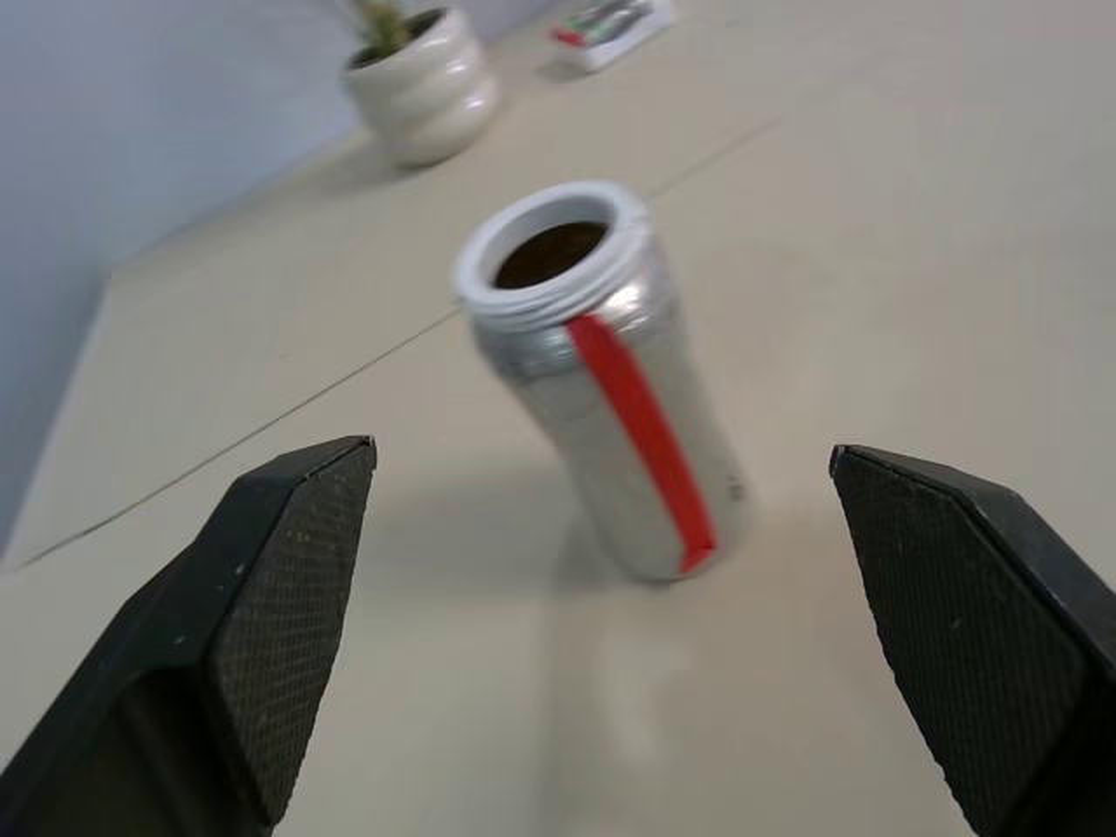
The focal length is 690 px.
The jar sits 16 centimeters from the camera.
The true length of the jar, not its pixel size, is 11 centimeters.
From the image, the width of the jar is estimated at 4 centimeters.
